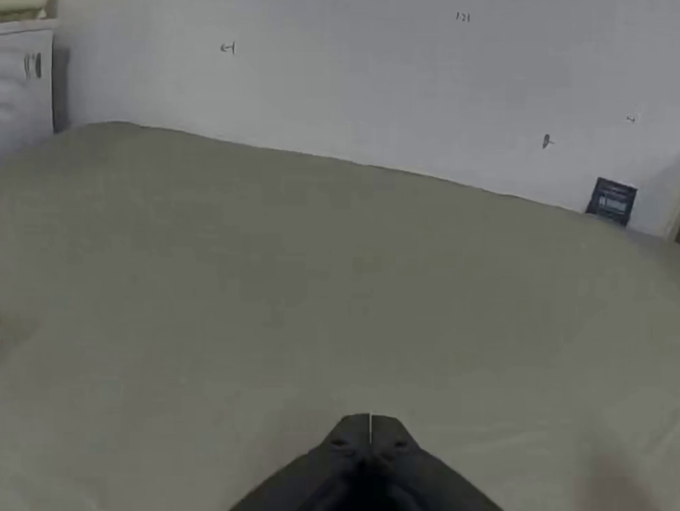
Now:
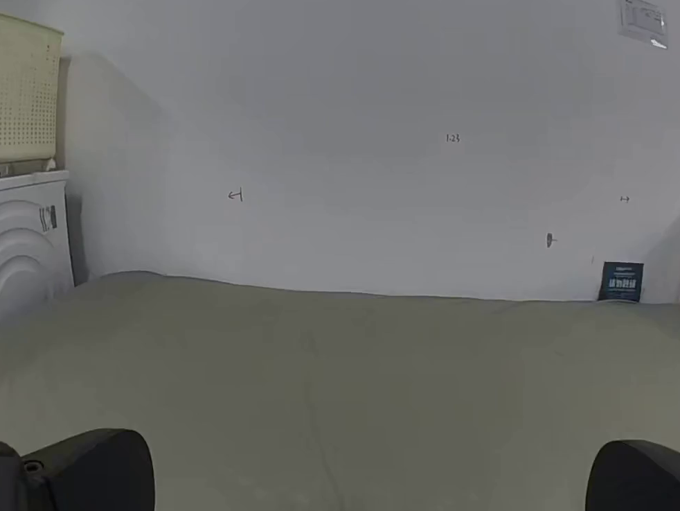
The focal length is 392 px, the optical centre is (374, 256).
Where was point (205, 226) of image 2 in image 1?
[193, 78]
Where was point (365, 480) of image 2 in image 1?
[311, 322]
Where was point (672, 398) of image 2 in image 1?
[646, 316]
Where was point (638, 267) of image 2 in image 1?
[631, 192]
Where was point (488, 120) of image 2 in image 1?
[503, 7]
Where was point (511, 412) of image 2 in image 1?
[478, 287]
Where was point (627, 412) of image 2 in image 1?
[598, 316]
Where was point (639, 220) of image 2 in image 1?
[641, 145]
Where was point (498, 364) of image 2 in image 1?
[473, 242]
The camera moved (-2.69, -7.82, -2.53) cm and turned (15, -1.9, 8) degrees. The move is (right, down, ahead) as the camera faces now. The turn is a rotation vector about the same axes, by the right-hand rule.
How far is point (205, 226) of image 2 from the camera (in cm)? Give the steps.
Match in image 1: (193, 78)
Lens distortion: too large to triangulate
Depth: about 116.6 cm
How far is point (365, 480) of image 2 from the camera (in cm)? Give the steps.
Match in image 1: (311, 322)
Lens distortion: too large to triangulate
Depth: about 42.6 cm
